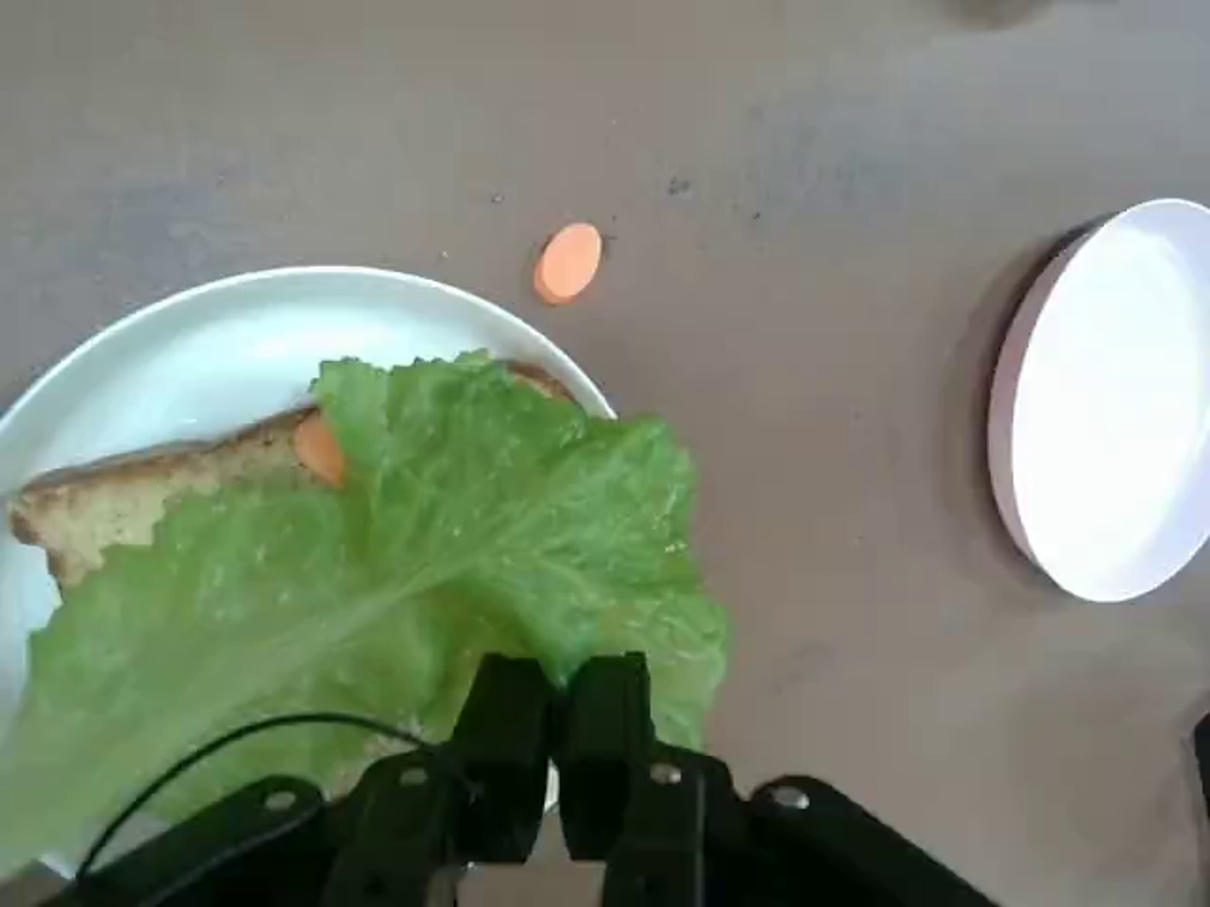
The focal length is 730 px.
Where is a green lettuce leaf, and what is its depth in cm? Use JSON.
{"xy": [494, 543], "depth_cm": 14.0}
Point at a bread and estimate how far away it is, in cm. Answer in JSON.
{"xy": [78, 511], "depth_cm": 16.7}
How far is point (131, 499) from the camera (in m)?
0.171
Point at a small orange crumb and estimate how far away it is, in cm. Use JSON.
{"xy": [570, 259], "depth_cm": 22.8}
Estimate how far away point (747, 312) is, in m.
0.260
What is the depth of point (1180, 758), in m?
0.433
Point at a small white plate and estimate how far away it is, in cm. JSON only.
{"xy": [1099, 420], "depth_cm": 34.2}
